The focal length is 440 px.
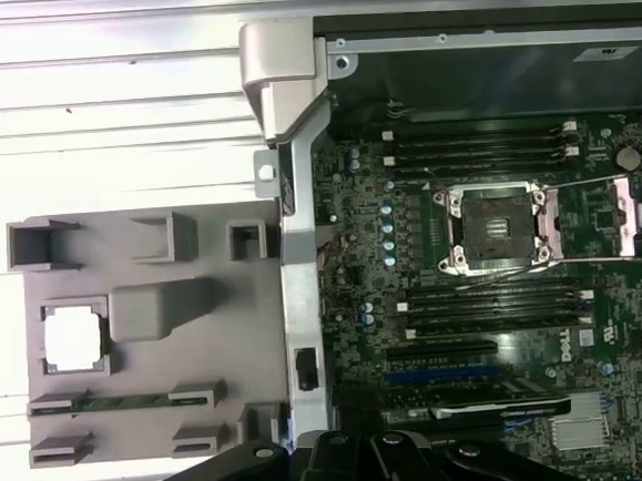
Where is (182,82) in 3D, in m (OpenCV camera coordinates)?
(-0.119, -0.136, 0.380)

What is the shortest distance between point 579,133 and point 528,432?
253 mm

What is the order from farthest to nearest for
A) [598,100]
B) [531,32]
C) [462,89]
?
[598,100]
[462,89]
[531,32]

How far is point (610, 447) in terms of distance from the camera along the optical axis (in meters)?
0.35

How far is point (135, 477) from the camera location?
0.36m

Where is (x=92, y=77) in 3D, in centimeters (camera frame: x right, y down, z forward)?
(-19.7, -14.1, 38.0)

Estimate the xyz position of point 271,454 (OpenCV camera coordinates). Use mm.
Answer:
(-12, 53, 109)

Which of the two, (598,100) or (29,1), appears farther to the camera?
(29,1)

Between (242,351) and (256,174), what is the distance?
0.624ft

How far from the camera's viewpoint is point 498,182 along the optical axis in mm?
360

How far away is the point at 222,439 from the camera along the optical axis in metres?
0.36

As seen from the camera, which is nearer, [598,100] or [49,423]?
[598,100]

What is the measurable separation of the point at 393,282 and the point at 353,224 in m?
0.06

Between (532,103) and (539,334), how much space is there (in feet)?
0.61

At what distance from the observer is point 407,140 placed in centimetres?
36.1

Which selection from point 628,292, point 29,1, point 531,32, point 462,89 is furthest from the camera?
point 29,1

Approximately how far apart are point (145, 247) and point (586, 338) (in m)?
0.37

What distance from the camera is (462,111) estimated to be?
1.157 feet

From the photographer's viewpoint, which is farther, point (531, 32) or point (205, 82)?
point (205, 82)

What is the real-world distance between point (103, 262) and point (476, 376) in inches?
12.46

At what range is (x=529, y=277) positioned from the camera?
1.171 feet

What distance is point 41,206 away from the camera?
1.233 feet

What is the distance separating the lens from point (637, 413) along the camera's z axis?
1.160 feet
